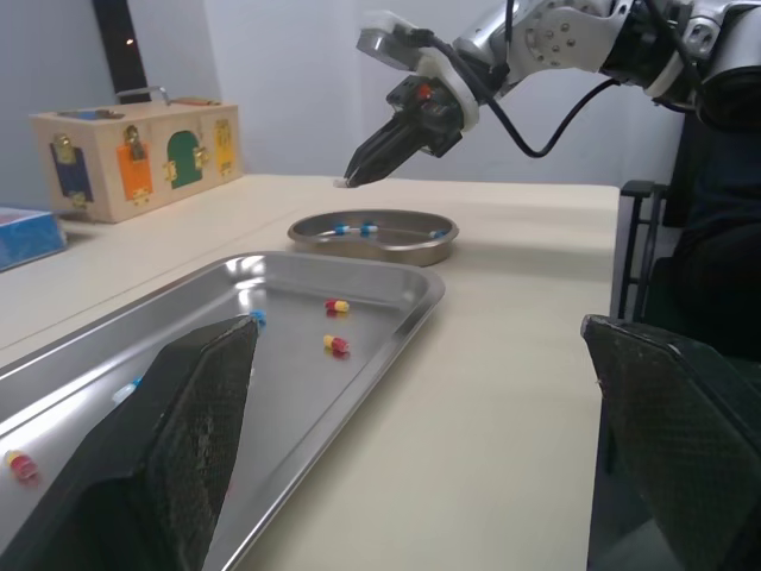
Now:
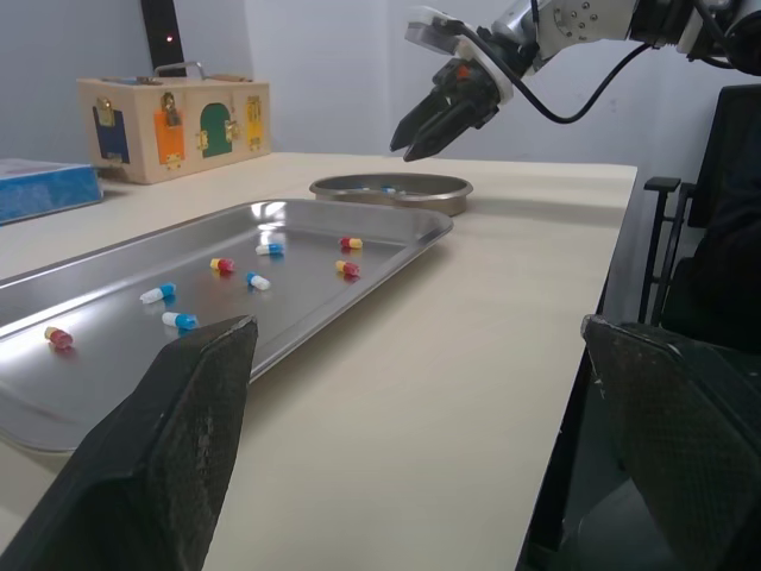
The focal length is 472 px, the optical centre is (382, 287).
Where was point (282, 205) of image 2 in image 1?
[260, 258]
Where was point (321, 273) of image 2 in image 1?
[308, 347]
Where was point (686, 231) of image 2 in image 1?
[662, 231]
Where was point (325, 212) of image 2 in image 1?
[307, 267]
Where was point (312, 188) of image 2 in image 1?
[290, 233]
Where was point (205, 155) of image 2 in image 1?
[174, 186]
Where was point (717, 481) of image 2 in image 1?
on the gripper
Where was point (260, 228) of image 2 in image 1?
[239, 288]
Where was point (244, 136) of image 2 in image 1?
[214, 162]
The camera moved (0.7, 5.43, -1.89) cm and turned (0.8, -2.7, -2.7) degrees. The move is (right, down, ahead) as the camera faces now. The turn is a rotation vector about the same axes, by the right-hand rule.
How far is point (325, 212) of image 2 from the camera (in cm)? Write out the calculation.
Match in image 1: (307, 267)
Lens distortion: small
With the camera's turn undone = (307, 267) rotated by (-0.8, 2.7, 2.7) degrees = (331, 271)
Parallax in y = 271 - 212 = 59 px
Pixels from centre = 271 - 287 = -16 px
Depth = (focal length × move down - pixels from centre × move ahead) / parallax = (472 × 5.43 - (-16) × (-1.89)) / 59 = (2562.96 - 30.24) / 59 = 2532.72 / 59 = 42.9 cm
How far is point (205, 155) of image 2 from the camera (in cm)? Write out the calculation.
Match in image 1: (174, 186)
Lens distortion: small
With the camera's turn undone = (174, 186) rotated by (-0.8, 2.7, 2.7) degrees = (205, 186)
Parallax in y = 186 - 155 = 31 px
Pixels from centre = 186 - 287 = -101 px
Depth = (focal length × move down - pixels from centre × move ahead) / parallax = (472 × 5.43 - (-101) × (-1.89)) / 31 = (2562.96 - 190.89) / 31 = 2372.07 / 31 = 76.5 cm
